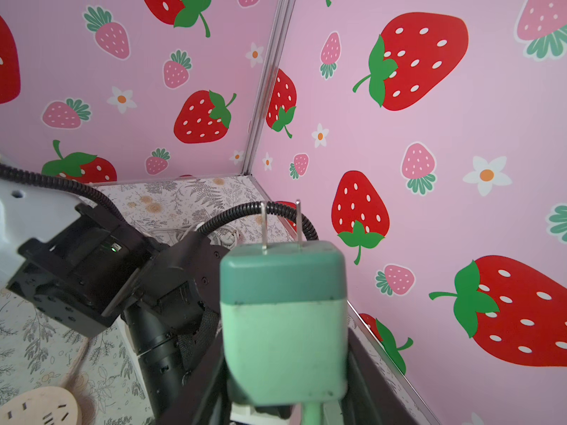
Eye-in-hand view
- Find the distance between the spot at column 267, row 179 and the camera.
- approx. 894 mm
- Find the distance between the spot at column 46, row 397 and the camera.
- approx. 326 mm
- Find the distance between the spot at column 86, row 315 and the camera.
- approx. 187 mm
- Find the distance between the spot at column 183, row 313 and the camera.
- approx. 198 mm
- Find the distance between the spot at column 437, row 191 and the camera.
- approx. 457 mm
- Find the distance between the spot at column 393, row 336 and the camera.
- approx. 568 mm
